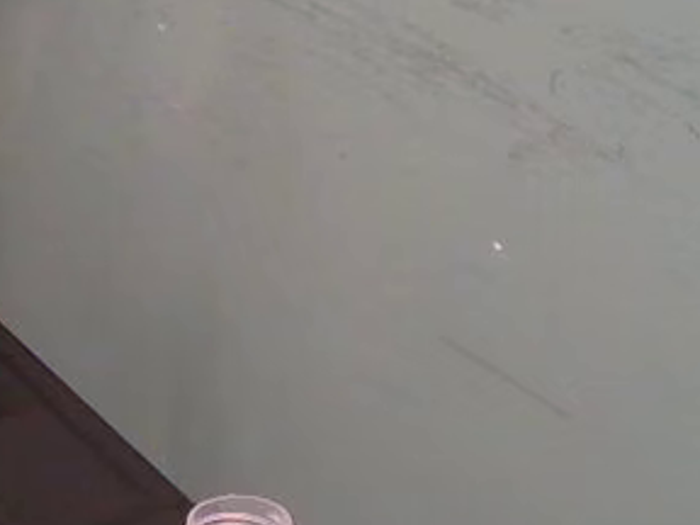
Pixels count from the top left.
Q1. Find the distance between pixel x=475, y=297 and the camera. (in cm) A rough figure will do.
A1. 75 centimeters

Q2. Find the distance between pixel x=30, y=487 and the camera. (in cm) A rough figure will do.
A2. 41 centimeters

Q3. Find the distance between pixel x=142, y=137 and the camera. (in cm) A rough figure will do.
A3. 92 centimeters

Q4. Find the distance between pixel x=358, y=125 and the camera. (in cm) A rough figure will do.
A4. 78 centimeters

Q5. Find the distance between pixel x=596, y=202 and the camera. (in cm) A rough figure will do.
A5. 69 centimeters

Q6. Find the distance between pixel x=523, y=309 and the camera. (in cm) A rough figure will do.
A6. 72 centimeters

